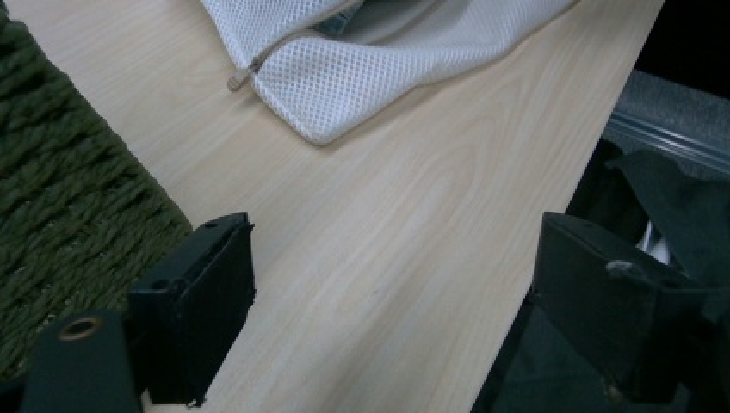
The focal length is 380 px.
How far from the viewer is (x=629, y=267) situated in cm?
6.8

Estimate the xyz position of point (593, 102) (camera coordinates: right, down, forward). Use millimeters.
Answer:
(153, -70, 250)

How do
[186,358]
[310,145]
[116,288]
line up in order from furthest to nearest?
[310,145]
[116,288]
[186,358]

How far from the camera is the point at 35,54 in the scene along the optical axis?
10.1 cm

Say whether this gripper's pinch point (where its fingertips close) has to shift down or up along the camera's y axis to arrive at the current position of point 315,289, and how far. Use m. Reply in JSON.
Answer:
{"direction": "down", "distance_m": 0.032}

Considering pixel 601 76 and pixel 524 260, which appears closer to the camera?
pixel 524 260

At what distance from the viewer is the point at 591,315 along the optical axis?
7.5 cm

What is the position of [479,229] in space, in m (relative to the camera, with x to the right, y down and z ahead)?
(0.060, 0.012, 0.195)

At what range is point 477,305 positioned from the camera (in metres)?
0.17

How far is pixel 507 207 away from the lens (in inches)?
7.99

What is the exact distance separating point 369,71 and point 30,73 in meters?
0.17

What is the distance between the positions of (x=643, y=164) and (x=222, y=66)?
12.39 inches

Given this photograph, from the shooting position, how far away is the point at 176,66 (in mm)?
273

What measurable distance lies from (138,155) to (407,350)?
19.2cm

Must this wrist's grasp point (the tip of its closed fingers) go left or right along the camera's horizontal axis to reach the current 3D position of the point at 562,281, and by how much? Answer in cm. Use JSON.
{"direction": "right", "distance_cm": 3.5}

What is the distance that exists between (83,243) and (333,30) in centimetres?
20.9

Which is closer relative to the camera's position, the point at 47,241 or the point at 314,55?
the point at 47,241

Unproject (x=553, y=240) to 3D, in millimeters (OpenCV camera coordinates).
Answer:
(44, 8, 87)

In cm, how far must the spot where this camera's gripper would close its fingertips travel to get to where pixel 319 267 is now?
8.0

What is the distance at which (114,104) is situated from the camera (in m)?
0.25

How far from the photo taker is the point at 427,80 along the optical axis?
24.9 centimetres

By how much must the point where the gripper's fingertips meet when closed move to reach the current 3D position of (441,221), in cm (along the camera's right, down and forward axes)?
(3.1, 0.0, 8.5)

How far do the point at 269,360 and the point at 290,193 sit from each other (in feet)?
0.29

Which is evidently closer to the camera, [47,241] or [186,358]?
[186,358]

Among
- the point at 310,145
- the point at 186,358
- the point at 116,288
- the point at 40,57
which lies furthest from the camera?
the point at 310,145

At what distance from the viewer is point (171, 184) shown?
0.698ft

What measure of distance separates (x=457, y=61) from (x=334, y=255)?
164 mm
